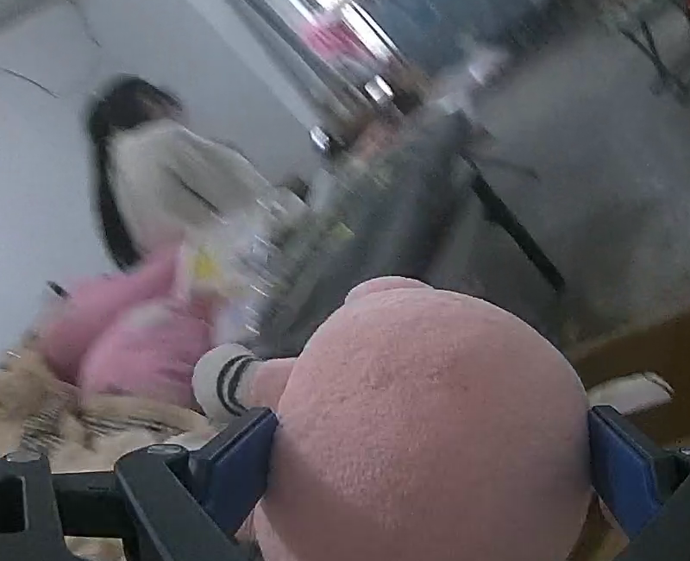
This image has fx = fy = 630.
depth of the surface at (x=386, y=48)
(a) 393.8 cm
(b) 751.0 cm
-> (a) 393.8 cm
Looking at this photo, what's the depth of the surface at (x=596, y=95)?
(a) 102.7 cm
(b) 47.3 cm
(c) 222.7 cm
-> (c) 222.7 cm
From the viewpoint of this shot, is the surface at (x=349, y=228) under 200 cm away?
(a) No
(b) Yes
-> (b) Yes
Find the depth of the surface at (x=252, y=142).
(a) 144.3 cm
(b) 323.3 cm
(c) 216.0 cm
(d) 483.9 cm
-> (b) 323.3 cm
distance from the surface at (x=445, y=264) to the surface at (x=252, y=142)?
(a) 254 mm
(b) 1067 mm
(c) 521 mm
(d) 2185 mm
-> (d) 2185 mm
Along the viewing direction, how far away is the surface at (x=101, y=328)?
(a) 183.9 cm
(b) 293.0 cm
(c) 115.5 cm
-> (c) 115.5 cm
